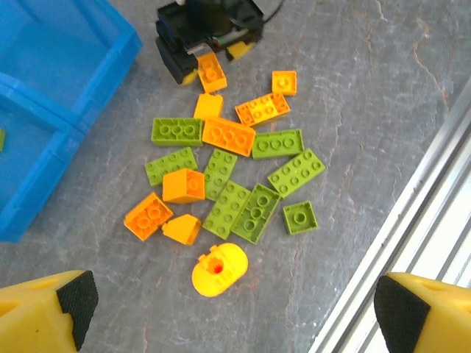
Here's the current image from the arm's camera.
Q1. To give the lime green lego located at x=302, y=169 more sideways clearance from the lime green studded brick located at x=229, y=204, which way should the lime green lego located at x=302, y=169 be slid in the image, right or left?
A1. Right

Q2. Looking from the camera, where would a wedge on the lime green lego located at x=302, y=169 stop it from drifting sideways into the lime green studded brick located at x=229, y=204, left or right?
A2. Left

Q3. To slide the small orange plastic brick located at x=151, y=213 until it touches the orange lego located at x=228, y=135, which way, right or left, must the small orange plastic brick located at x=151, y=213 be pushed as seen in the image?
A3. Right

